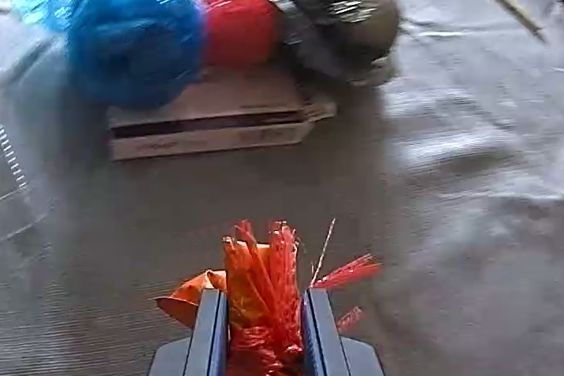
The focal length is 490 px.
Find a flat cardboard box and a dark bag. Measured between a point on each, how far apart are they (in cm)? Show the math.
Flat cardboard box: pixel (216, 115), depth ≈ 24.7 cm
Dark bag: pixel (338, 16), depth ≈ 23.2 cm
Difference in the image plane ≈ 7.9 cm
Depth difference = 24.7 - 23.2 = 1.5 cm
Distance = √(difference in the image plane² + depth difference²) = √(7.9² + 1.5²) = 8.0 cm
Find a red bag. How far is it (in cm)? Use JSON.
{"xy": [239, 20], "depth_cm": 22.2}
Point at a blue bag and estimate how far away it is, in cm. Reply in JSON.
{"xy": [133, 36], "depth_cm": 19.9}
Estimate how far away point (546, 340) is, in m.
0.234
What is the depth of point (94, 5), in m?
0.194
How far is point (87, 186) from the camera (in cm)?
22.8
